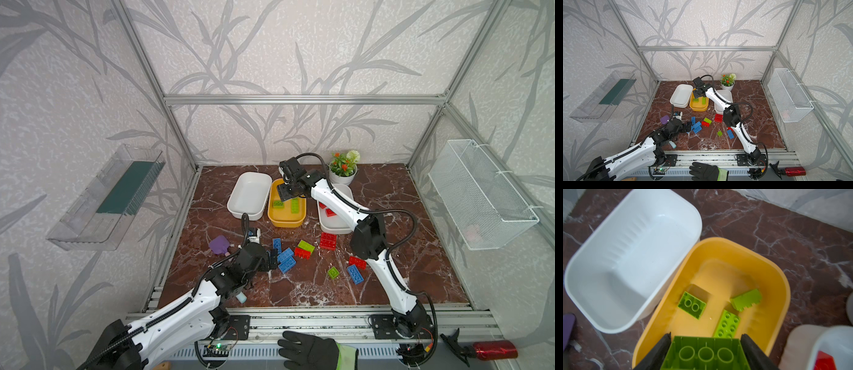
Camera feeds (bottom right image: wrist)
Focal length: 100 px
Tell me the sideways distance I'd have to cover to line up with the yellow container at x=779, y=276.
right 4.5 inches
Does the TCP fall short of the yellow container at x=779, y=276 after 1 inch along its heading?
yes
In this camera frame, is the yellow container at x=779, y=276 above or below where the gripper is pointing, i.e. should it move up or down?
up
